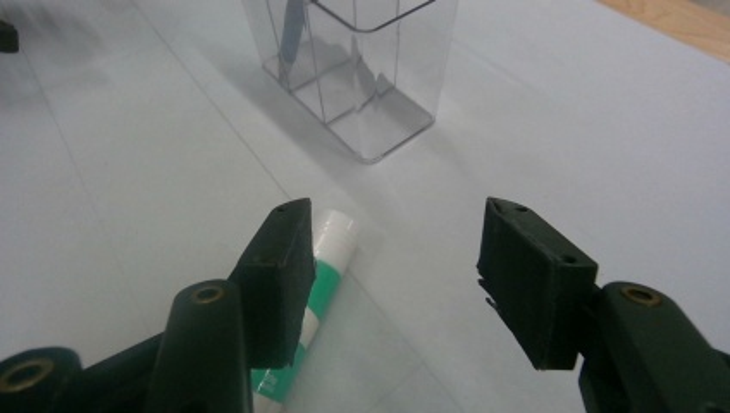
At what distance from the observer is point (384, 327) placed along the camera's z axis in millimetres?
173

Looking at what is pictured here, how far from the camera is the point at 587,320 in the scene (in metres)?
0.069

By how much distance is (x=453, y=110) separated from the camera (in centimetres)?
24.5

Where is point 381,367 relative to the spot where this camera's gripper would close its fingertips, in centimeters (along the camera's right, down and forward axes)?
(-0.1, 6.4, 5.1)

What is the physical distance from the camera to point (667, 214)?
20.0cm

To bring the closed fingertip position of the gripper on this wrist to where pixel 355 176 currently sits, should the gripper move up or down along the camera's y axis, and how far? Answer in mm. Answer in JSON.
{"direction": "up", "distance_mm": 24}

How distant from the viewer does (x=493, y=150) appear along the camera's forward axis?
0.742 feet

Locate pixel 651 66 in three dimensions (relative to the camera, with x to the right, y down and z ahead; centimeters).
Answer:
(20.3, -9.9, 26.2)

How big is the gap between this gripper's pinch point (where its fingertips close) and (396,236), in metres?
0.086

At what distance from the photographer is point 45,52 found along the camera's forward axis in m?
0.290

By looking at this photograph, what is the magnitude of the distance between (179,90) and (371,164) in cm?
15.1

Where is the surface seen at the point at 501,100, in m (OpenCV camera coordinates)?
(0.092, -0.070, 0.248)

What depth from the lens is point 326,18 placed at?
160 millimetres

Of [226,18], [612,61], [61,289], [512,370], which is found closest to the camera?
[512,370]

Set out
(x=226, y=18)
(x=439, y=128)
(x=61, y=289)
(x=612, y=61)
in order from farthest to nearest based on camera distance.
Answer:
1. (x=226, y=18)
2. (x=612, y=61)
3. (x=439, y=128)
4. (x=61, y=289)

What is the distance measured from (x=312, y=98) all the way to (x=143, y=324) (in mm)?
151

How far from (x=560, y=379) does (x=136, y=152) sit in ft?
0.861

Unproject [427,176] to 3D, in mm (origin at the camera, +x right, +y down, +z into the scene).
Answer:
(37, -17, 217)

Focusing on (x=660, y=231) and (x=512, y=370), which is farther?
(x=660, y=231)

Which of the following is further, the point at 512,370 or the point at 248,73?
the point at 248,73

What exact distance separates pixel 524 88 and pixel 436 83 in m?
0.083

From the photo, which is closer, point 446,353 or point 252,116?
point 446,353

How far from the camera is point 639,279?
0.595 feet

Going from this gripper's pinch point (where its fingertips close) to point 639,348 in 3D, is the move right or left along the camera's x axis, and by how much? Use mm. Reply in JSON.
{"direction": "right", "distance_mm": 31}

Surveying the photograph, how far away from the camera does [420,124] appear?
0.751 ft

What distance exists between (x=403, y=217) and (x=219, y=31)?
8.77 inches

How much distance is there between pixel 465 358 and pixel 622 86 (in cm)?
21.6
